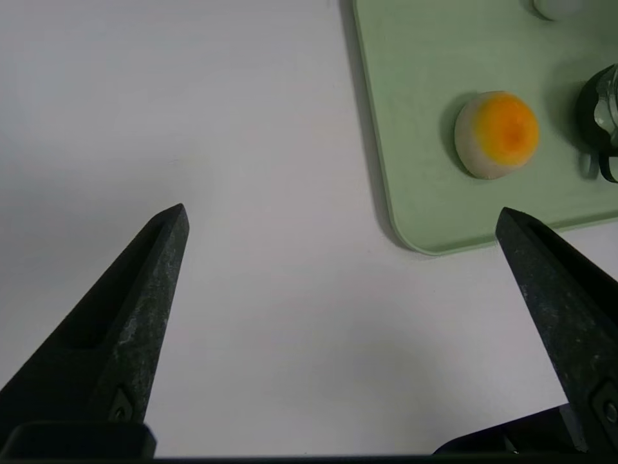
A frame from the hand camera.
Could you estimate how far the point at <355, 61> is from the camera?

0.315m

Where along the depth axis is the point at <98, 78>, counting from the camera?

0.275m

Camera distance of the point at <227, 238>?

0.287m

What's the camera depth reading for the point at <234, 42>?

0.296m

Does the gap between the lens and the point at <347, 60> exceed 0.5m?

No

